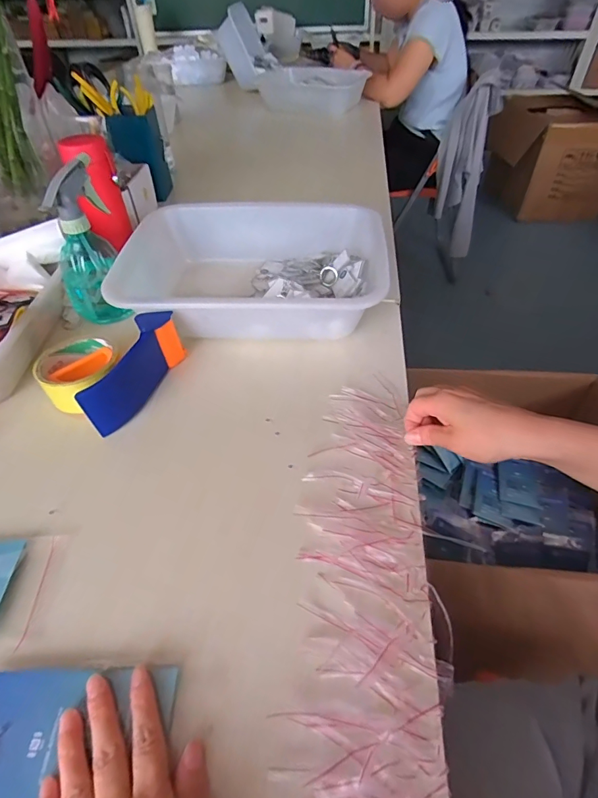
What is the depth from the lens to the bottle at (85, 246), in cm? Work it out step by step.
Edges: (65, 164), (108, 324)
Real size across the line of sight ≈ 20.9 cm
Apparent size = √((108 − 65)² + (324 − 164)²) = 166 px
Focal length ≈ 430 px
Depth = focal length × real size ÷ apparent size = 430 × 20.9 ÷ 166 = 54.1 cm
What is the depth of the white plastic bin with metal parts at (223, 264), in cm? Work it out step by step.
Edges: (107, 273), (390, 273)
Real size across the line of sight ≈ 37.9 cm
Apparent size = 390 − 107 = 283 px
Depth = focal length × real size ÷ apparent size = 430 × 37.9 ÷ 283 = 57.6 cm
